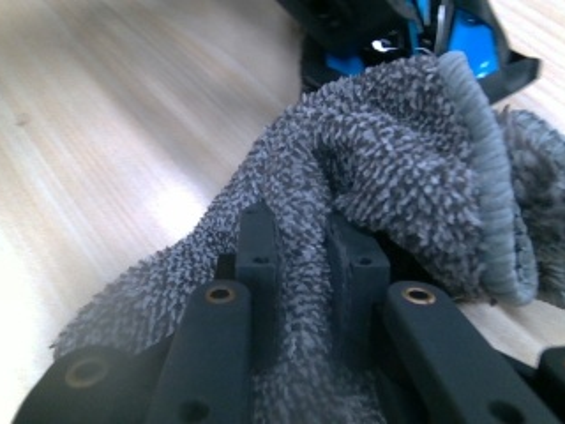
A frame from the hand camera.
When you look at this picture and think about how far things are from the camera, which would you say is nearer, the grey cloth at (401, 166) or the surface at (101, 73)? Answer: the grey cloth at (401, 166)
From where the camera sits, does the surface at (198, 177) lie nearer than the surface at (491, 152)? (Y/N) Answer: N
How far is the grey cloth at (401, 166) to the surface at (101, 73)? (in mm) Answer: 133 mm
Between the surface at (461, 246) and the surface at (316, 37), what's closest to the camera? Answer: the surface at (461, 246)
What's the z-distance of the surface at (37, 322) from the camera? (in mm) Answer: 117 mm
